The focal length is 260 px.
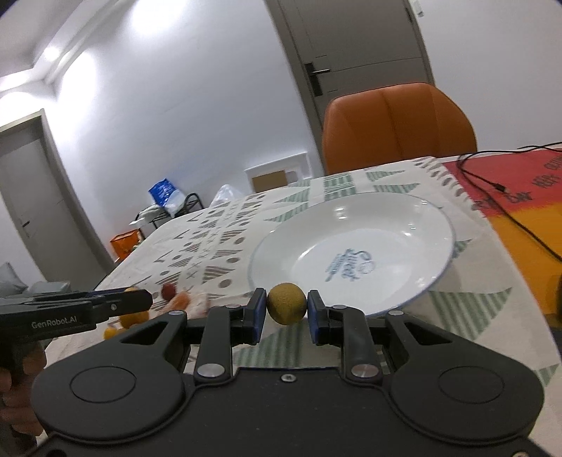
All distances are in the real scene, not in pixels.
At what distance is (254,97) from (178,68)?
636 mm

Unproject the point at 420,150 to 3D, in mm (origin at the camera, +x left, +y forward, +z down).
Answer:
(-402, 701, -249)

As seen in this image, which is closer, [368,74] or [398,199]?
[398,199]

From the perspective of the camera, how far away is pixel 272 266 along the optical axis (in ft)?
0.928

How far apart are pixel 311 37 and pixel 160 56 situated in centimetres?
111.1

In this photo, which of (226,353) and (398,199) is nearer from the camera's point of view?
(226,353)

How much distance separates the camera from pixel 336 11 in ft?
3.893

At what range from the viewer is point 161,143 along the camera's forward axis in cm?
182.2

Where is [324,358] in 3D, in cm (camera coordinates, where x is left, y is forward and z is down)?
(-2.8, 18.8, 9.9)

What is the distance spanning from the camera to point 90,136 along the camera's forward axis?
6.058 ft

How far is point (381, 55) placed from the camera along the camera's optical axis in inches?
50.72

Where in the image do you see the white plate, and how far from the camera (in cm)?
[414,224], 26.4 cm

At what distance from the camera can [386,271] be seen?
0.242 metres

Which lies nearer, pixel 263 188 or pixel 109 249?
pixel 263 188

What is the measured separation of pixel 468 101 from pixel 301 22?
1.096 meters

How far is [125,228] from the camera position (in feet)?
7.617

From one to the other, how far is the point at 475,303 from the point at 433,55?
1643 mm

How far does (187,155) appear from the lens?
185.1 cm
